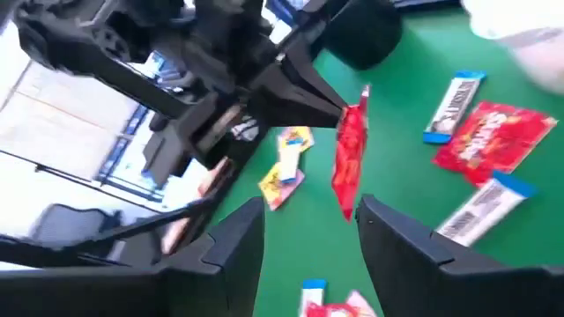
Operator: In which direction and by how much should the end effector translate sideways to align with the red candy packet at (502, 131)?
1: 19.4 centimetres to the left
2: 19.4 centimetres to the right
Robot: 2
Operator: Estimate the straight-line distance from the gripper tips to the white bucket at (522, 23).
1: 9.6 centimetres
2: 20.3 centimetres
Robot: 2
Operator: Range to the red candy packet at (502, 131)?
1: 53.4 centimetres
2: 27.0 centimetres
Robot: 2
